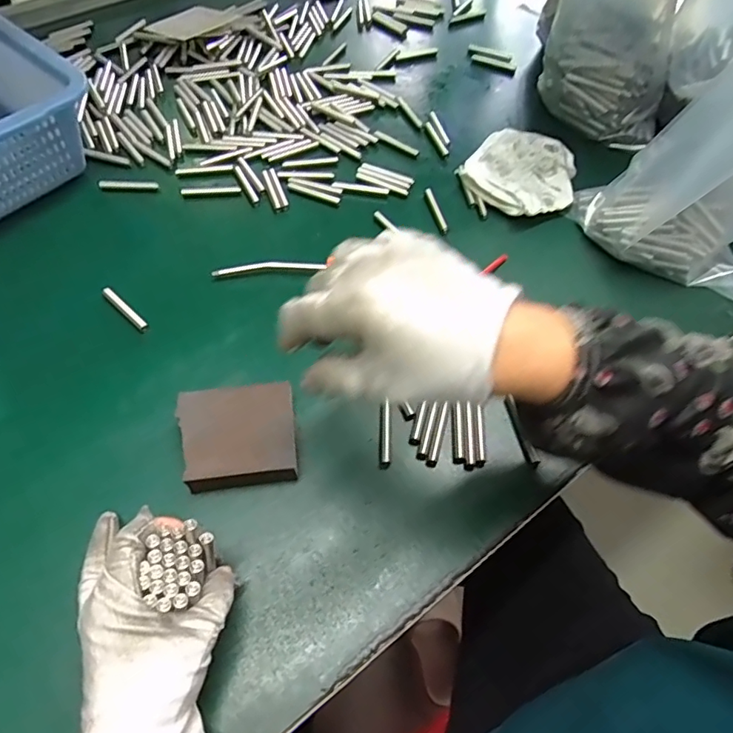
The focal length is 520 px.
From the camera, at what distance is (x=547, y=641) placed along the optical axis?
0.463 m

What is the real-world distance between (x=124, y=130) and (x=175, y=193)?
0.402 ft

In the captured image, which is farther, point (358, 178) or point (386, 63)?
point (386, 63)

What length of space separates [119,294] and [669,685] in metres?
0.462

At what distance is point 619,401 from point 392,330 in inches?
4.21

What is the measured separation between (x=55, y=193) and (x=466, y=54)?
1.762 ft

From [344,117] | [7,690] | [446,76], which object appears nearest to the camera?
[7,690]

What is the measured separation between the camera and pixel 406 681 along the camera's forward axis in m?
0.952

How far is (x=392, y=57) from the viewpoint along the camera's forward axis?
676 millimetres

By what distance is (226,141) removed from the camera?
1.862 feet

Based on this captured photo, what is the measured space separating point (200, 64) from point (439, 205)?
0.380m

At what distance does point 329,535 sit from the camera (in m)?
0.352

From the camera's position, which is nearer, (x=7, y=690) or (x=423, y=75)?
(x=7, y=690)

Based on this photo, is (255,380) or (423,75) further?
(423,75)

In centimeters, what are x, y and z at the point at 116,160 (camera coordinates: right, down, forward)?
(-26.5, -21.9, 54.8)

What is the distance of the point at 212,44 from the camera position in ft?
2.164

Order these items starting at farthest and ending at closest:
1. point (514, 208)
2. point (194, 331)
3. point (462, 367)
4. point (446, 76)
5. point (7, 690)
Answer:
point (446, 76), point (514, 208), point (194, 331), point (7, 690), point (462, 367)

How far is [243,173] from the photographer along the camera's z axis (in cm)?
53.6

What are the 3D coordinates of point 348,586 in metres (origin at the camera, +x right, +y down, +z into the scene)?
(-0.012, 0.142, 0.335)

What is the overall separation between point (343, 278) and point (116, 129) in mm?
470

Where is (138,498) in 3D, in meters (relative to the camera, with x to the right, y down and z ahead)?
(-0.163, 0.094, 0.368)

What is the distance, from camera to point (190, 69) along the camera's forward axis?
64.4 cm

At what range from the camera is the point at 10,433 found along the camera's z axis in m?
0.389
